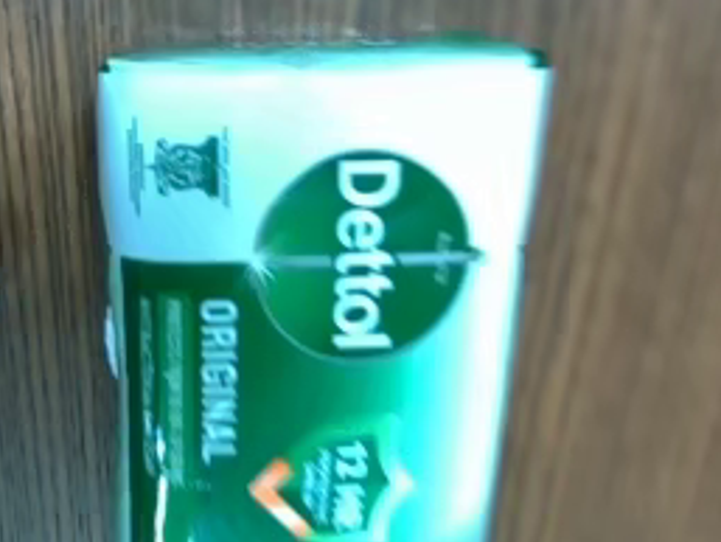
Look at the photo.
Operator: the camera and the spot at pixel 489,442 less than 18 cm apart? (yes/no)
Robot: yes
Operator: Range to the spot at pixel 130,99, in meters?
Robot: 0.108 m
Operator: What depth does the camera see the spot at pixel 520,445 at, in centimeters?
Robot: 16.7 cm
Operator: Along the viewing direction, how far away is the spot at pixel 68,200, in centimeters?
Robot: 13.7 cm
